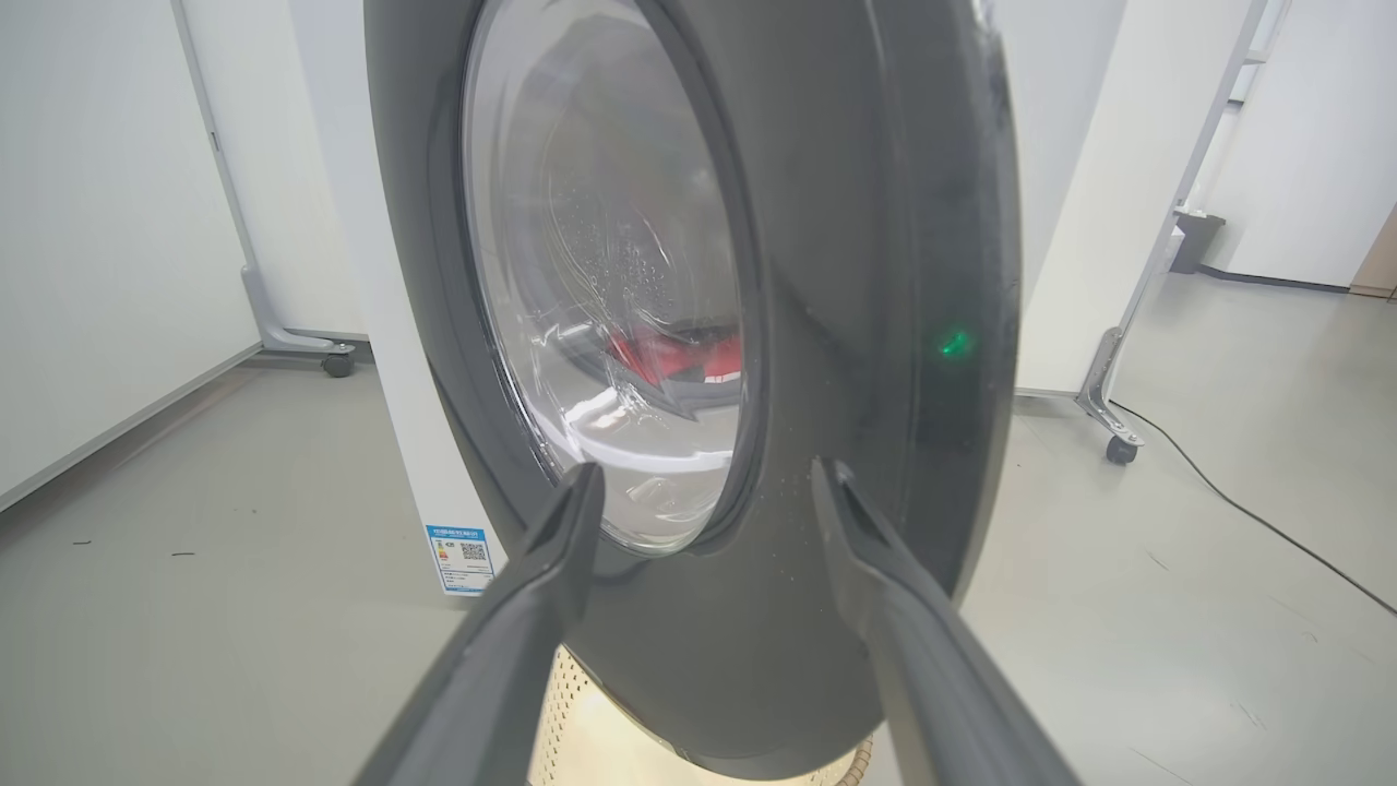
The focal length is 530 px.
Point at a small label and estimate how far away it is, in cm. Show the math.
Position in the image: (458, 544)
Edges: (436, 563), (488, 551)
Span in pixels = √((488 - 436)² + (563 - 551)²) = 53 px
Physical span ≈ 6.1 cm
Distance = focal length · physical span / span in pixels = 530 · 6.1 / 53 = 61.0 cm
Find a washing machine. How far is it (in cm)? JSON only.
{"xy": [826, 285], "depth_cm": 11.2}
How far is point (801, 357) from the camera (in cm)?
12.3
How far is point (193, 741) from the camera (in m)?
0.400
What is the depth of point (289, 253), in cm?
100.2
